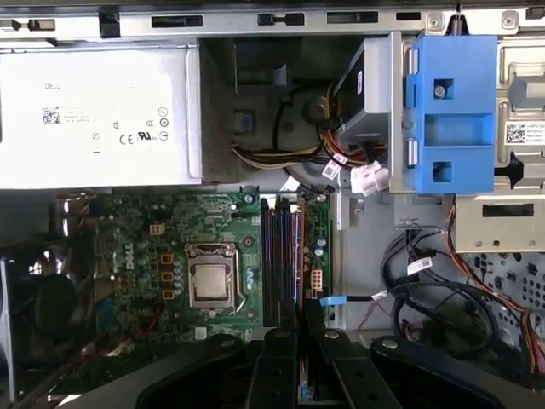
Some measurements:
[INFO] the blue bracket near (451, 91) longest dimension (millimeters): 81
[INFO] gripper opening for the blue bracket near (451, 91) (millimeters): 41
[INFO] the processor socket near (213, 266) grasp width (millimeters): 49
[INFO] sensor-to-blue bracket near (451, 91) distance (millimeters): 176
